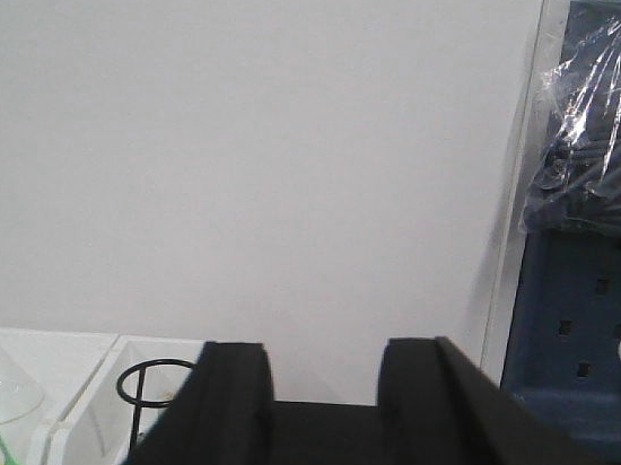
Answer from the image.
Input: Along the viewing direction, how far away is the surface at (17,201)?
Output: 26.6 inches
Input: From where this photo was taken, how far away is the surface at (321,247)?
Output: 27.3 inches
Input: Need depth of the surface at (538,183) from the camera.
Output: 23.5 inches
